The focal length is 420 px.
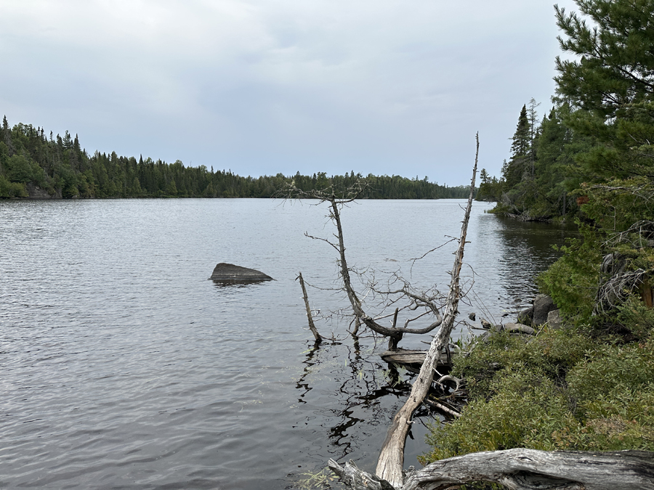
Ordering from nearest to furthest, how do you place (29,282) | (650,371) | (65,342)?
(650,371) → (65,342) → (29,282)

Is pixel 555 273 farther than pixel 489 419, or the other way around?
pixel 555 273

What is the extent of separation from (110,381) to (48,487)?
4.73m

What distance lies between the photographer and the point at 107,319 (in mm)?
18141

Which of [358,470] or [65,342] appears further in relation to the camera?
[65,342]

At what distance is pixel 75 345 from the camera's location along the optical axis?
15.0 meters

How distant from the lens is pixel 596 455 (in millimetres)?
4559

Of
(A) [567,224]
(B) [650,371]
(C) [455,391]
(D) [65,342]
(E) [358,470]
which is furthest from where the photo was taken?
(A) [567,224]

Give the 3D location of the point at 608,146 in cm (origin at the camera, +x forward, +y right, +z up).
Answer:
(1365, 909, 319)

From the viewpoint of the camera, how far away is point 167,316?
1888 cm

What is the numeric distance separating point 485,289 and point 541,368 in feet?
50.7

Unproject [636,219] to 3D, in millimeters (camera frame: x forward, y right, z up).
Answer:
(11109, 8124, 668)

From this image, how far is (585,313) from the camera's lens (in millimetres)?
11242

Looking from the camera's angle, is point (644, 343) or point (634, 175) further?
point (634, 175)

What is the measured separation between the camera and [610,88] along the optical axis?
1218cm

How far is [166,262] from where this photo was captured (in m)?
33.0

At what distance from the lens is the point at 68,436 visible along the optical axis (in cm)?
942

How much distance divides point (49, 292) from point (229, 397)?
16.3 metres

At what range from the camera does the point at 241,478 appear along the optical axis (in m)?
8.04

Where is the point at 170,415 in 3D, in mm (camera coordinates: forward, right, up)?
(10422, -3860, -4209)

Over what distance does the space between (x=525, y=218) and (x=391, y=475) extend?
239ft

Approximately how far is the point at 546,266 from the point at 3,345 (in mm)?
31521

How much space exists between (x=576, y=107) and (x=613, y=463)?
13352 mm
